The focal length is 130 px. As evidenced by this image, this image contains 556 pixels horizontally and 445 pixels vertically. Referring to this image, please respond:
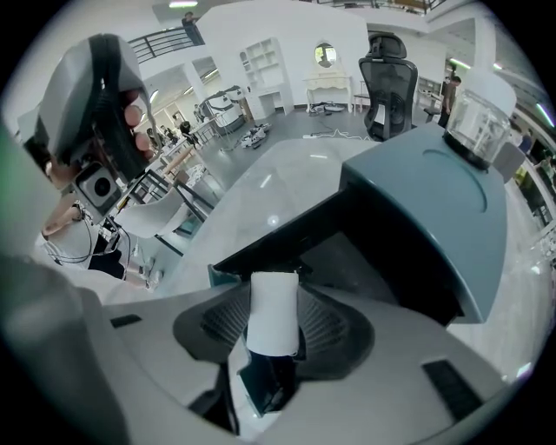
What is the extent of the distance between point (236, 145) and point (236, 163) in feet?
2.620

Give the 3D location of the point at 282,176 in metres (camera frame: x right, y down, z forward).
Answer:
(0.013, -0.094, 0.275)

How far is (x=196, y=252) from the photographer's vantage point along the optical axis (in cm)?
22.7

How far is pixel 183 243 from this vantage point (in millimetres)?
1342

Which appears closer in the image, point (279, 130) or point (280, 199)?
point (280, 199)

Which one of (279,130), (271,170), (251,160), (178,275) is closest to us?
(178,275)

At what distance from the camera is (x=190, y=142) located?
3.427 metres

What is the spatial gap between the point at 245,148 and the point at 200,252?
2600mm

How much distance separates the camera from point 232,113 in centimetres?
296.1

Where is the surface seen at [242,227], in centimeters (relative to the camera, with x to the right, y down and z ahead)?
(-6.1, 1.3, 23.1)

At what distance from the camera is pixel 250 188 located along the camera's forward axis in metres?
0.283

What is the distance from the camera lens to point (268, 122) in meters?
2.851

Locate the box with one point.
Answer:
[418,217]

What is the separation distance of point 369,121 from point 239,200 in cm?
141.2

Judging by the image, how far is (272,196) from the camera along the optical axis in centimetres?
25.1

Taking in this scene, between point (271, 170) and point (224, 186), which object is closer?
point (271, 170)

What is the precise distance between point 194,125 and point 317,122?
419.6cm

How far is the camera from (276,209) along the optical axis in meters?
0.231
